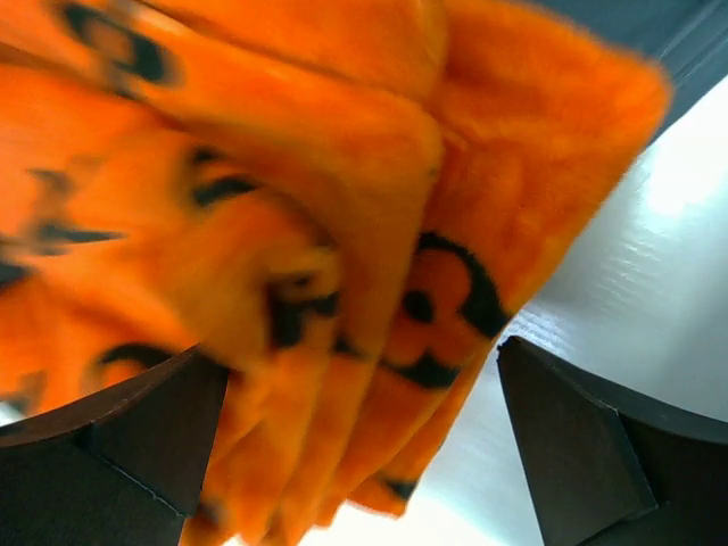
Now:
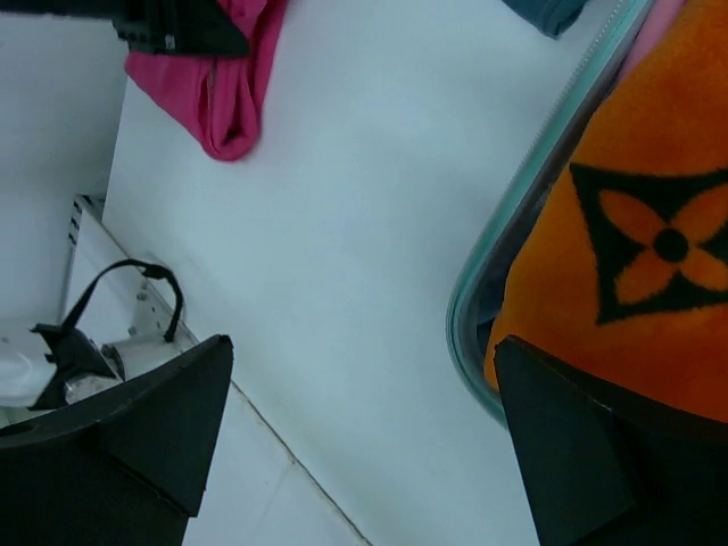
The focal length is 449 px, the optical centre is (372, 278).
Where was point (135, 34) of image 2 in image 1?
moved
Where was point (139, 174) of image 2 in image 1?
out of view
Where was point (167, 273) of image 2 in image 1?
out of view
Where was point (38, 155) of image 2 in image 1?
out of view
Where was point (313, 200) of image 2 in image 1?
hidden
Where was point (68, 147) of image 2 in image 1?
out of view
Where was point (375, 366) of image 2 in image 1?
out of view
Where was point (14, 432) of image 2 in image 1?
on the gripper
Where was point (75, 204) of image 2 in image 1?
out of view
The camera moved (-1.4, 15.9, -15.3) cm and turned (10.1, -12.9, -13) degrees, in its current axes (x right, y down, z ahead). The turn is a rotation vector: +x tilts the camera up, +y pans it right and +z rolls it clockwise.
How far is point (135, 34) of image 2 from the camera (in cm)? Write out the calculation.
Match in image 1: it moved, so can't triangulate
Depth ~ 35.2 cm
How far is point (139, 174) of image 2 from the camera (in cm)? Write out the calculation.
Match in image 1: out of view, so can't triangulate
Depth ~ 59.3 cm
